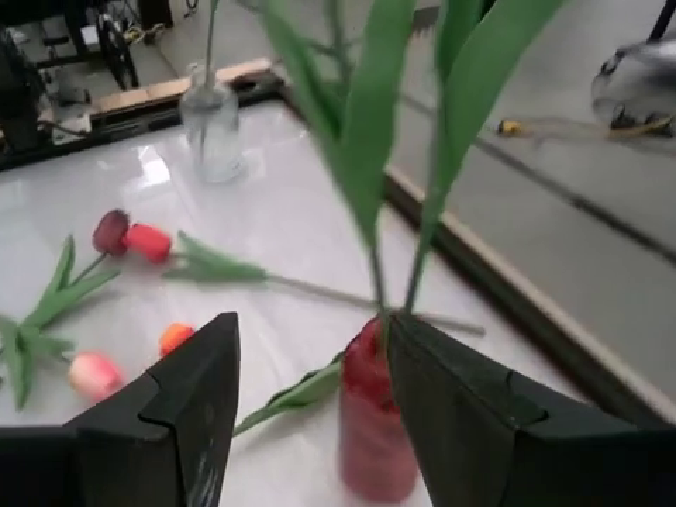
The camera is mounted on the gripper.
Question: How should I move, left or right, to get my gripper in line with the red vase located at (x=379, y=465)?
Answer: Right, that's it.

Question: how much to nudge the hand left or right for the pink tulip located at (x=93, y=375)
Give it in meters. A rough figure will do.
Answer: Approximately 0.14 m left.

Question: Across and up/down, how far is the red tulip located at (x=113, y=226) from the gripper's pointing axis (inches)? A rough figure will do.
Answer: To line the gripper up with the red tulip located at (x=113, y=226) in its own frame, it should move 6 in left and 3 in down.

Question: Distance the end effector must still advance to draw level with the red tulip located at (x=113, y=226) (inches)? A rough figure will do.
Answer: Something like 13 in.

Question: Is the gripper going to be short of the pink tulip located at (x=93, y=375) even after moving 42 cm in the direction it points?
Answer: No.

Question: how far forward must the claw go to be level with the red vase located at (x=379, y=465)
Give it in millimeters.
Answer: The red vase located at (x=379, y=465) is 90 mm ahead.

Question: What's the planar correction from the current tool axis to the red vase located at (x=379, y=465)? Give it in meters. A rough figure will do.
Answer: The in-plane displacement from the gripper axis to the red vase located at (x=379, y=465) amounts to 0.05 m right and 0.13 m down.

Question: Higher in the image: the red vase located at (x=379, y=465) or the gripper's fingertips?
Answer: The gripper's fingertips are higher in the image.

